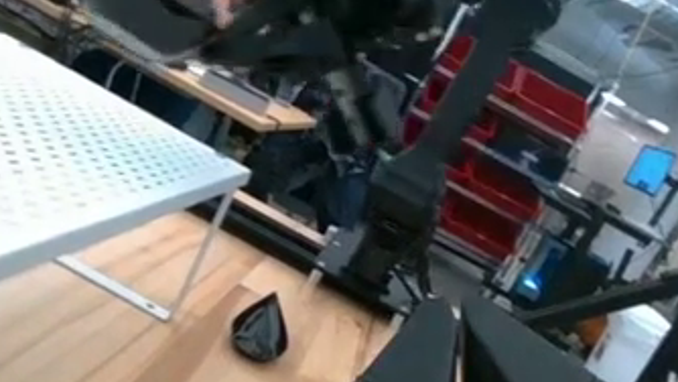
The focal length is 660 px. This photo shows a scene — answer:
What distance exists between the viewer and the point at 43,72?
19.55 inches

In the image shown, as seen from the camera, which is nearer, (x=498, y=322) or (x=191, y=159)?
(x=498, y=322)

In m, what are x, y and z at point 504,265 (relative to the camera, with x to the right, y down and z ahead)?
(0.932, 0.416, 3.604)

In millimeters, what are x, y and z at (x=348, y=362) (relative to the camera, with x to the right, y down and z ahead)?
(10, 163, 620)

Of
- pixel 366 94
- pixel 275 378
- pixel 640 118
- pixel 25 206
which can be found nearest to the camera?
pixel 25 206

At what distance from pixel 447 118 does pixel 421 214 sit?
0.367ft

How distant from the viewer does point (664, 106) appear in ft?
12.702

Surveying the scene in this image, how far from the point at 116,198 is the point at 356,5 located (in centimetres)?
18.2

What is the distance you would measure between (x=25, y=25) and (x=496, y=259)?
8.202 feet

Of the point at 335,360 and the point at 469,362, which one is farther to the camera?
the point at 335,360

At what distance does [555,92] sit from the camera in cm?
348.3

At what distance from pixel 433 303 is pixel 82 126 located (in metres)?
0.369

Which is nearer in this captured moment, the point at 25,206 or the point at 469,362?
the point at 469,362

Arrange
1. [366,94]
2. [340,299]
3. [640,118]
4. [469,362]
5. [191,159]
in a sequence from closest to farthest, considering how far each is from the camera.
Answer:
1. [469,362]
2. [366,94]
3. [191,159]
4. [340,299]
5. [640,118]

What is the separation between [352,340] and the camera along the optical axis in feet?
2.216

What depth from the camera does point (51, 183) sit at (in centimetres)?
32.0

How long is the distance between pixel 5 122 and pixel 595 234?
138.10 inches

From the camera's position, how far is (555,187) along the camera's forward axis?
356.0 cm

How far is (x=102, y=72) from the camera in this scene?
236.8 centimetres

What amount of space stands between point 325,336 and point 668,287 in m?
0.408

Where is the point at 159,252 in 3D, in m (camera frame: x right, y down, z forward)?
(-0.172, 0.061, 0.652)

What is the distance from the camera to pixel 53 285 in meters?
0.514

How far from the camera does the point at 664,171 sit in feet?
11.903
